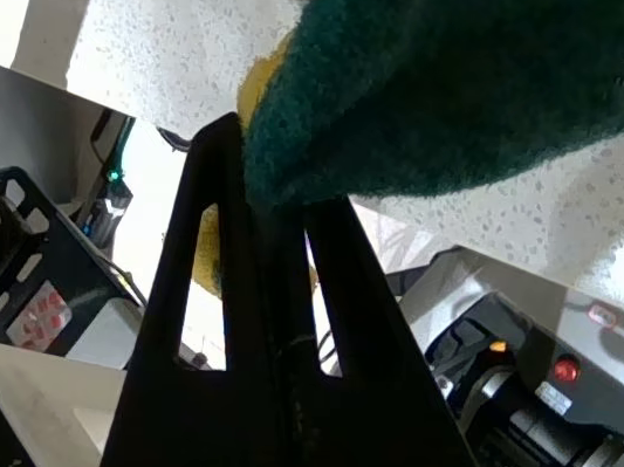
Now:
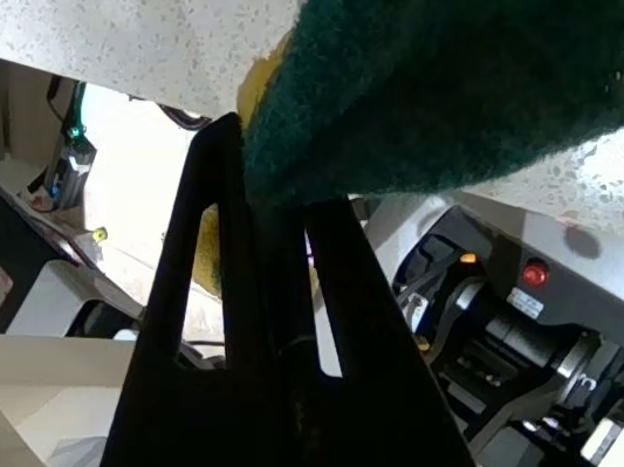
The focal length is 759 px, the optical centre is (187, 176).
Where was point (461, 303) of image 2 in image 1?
[487, 391]
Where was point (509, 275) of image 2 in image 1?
[540, 369]
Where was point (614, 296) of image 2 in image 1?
out of view
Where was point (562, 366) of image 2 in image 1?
out of view
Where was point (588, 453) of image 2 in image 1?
out of view
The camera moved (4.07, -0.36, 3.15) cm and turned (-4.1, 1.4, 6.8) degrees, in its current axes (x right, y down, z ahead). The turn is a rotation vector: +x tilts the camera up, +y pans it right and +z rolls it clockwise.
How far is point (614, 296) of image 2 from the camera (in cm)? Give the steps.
Match in image 1: out of view, so can't triangulate
Estimated depth ≈ 89.9 cm
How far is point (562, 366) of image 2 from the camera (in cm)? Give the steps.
Match in image 1: out of view, so can't triangulate
Estimated depth ≈ 98.9 cm
